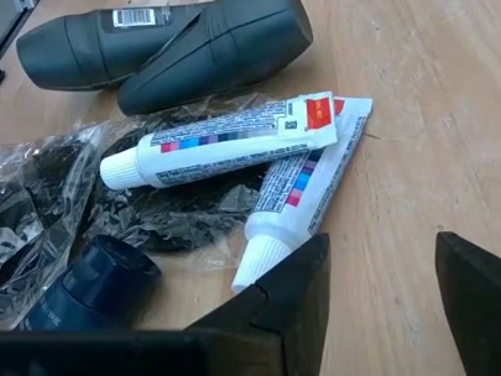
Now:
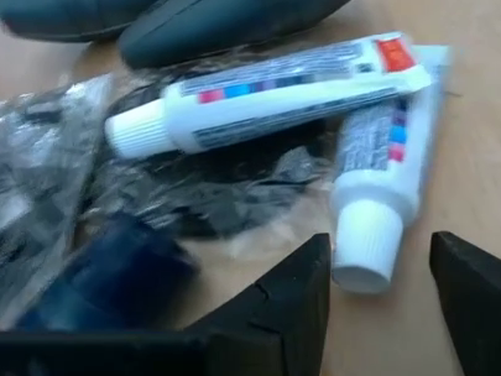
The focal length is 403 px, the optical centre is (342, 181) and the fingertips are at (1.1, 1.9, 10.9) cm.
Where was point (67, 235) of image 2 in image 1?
[69, 251]
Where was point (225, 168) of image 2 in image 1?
[184, 200]
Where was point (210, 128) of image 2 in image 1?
[168, 171]
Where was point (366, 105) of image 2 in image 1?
[284, 157]
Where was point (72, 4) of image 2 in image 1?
[84, 62]
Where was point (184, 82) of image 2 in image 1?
[155, 133]
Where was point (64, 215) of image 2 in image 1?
[69, 235]
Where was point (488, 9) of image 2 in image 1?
[413, 58]
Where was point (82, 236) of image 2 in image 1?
[76, 252]
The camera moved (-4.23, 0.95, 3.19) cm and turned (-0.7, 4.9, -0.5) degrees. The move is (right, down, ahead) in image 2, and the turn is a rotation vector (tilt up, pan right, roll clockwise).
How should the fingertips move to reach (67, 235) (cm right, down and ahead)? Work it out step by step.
Match in image 1: (69, 251)
Lens distortion: small
With the camera's turn undone = (69, 251) rotated by (0.7, -4.9, 0.5) degrees = (16, 248)
Parallax in x = 16 - 67 = -51 px
Pixels from centre = 16 - 342 = -326 px
Depth = (focal length × move right - pixels from centre × move ahead) / parallax = (403 × (-4.23) - (-326) × 3.19) / (-51) = (-1704.69 - (-1039.94)) / (-51) = -664.75 / (-51) = 13.0 cm
Right of the camera = (x - centre x) × depth / focal length = (67 - 342) × 13.0 / 403 = -8.9 cm
Down from the camera = (y - centre y) × depth / focal length = (235 - 181) × 13.0 / 403 = 1.7 cm
From the fingertips = (right, down, depth) - fingertips = (-8.9, 1.7, 13.0) - (1.1, 1.9, 10.9) = (-10.0, -0.2, 2.1) cm
Is that point where the fingertips would close? no
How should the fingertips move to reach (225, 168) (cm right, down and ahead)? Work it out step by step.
Match in image 1: (184, 200)
Lens distortion: small
With the camera's turn undone = (184, 200) rotated by (0.7, -4.9, 0.5) degrees = (143, 194)
Parallax in x = 143 - 225 = -82 px
Pixels from centre = 143 - 342 = -199 px
Depth = (focal length × move right - pixels from centre × move ahead) / parallax = (403 × (-4.23) - (-199) × 3.19) / (-82) = (-1704.69 - (-634.81)) / (-82) = -1069.88 / (-82) = 13.0 cm
Right of the camera = (x - centre x) × depth / focal length = (225 - 342) × 13.0 / 403 = -3.8 cm
Down from the camera = (y - centre y) × depth / focal length = (168 - 181) × 13.0 / 403 = -0.4 cm
From the fingertips = (right, down, depth) - fingertips = (-3.8, -0.4, 13.0) - (1.1, 1.9, 10.9) = (-4.9, -2.3, 2.1) cm
Is that point where the fingertips would close? no
